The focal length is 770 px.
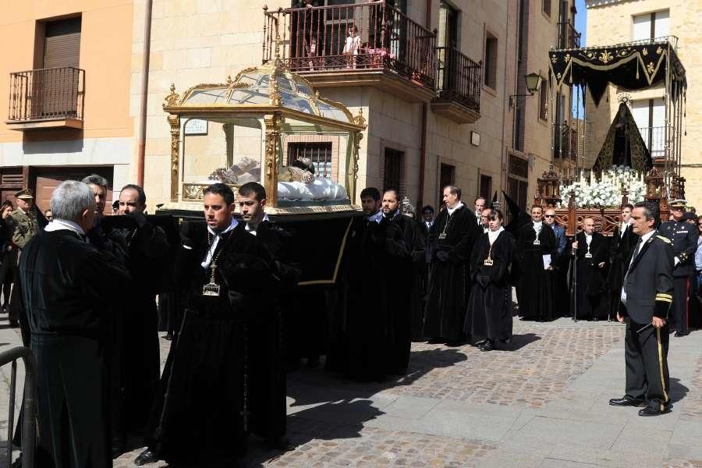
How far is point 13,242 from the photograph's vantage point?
33.2 feet

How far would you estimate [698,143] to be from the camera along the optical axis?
24594 millimetres

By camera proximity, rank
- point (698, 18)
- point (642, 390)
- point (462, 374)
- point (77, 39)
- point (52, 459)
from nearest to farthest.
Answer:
point (52, 459) → point (642, 390) → point (462, 374) → point (77, 39) → point (698, 18)

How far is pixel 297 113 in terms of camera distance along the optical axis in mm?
6801

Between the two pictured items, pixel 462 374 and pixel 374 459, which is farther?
pixel 462 374

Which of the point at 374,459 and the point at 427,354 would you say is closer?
the point at 374,459

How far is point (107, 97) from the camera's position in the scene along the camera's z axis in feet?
51.9

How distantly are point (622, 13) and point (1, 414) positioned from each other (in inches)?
1009

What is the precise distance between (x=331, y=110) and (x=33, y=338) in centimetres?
478

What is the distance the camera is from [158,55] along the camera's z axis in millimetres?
15367

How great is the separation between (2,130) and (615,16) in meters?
19.7

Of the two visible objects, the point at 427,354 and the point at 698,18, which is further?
the point at 698,18

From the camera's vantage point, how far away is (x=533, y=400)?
21.5ft

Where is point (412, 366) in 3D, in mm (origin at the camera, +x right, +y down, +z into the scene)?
(633, 1367, 7953)

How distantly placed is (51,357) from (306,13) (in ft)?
37.2

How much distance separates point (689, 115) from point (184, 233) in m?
23.7

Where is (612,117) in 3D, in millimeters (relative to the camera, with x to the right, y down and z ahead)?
(9039, -4028, 26578)

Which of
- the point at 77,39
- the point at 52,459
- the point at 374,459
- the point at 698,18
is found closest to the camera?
the point at 52,459

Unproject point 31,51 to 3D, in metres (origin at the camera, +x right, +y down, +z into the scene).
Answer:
(-6.94, -3.96, 16.72)

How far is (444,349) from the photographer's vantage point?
908 centimetres

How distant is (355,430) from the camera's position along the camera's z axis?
5.50m

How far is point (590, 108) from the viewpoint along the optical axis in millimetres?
27359

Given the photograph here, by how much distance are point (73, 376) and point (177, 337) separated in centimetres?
105
